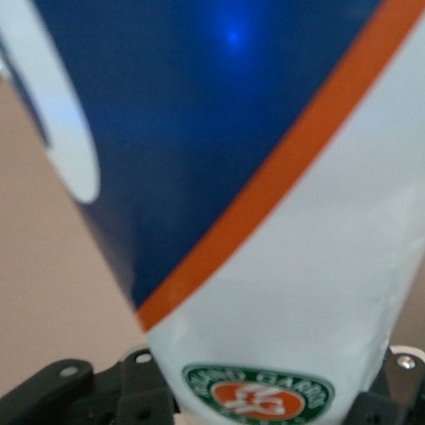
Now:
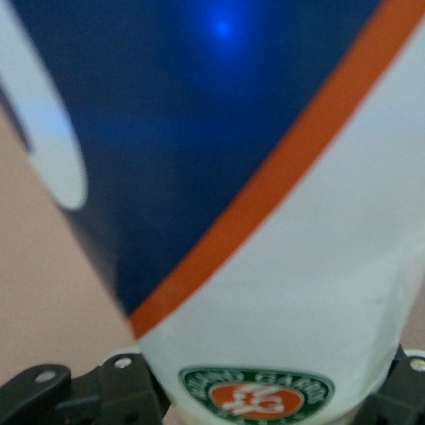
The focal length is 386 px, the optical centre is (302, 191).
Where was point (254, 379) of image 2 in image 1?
moved
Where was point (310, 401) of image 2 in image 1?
moved
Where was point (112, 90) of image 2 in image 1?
moved
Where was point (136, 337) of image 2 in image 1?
moved
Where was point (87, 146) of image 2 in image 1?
moved
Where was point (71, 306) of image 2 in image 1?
hidden
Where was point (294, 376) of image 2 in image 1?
moved
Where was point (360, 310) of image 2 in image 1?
moved
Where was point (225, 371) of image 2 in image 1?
moved
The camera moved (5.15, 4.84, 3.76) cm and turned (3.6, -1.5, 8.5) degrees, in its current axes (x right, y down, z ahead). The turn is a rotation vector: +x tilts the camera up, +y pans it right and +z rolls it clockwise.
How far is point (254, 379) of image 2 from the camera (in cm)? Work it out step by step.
In image 1: it moved, so can't triangulate
Estimated depth: about 9.3 cm
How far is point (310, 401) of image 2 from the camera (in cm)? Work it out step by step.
In image 1: it moved, so can't triangulate
Estimated depth: about 9.8 cm
